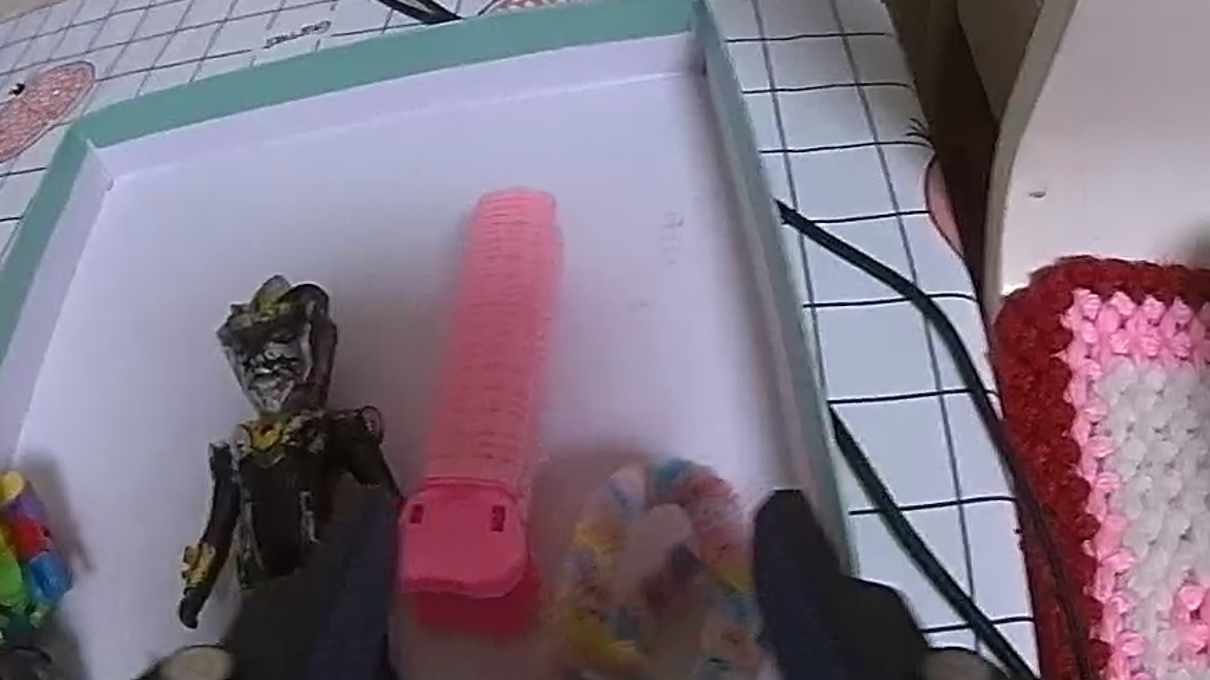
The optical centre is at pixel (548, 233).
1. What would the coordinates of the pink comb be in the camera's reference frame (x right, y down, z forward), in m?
-0.015, 0.022, 0.178
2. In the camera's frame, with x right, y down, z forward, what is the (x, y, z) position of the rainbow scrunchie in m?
0.017, 0.056, 0.140
